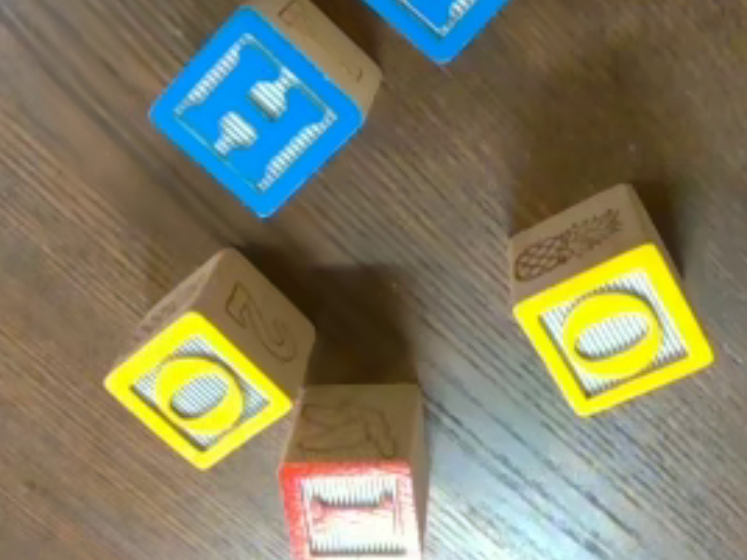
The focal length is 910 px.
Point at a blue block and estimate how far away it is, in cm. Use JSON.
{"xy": [257, 115], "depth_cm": 16.6}
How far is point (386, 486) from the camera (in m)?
0.198
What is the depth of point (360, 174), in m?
0.202
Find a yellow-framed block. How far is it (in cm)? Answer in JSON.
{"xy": [639, 260], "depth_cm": 17.0}
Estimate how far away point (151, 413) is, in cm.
19.6
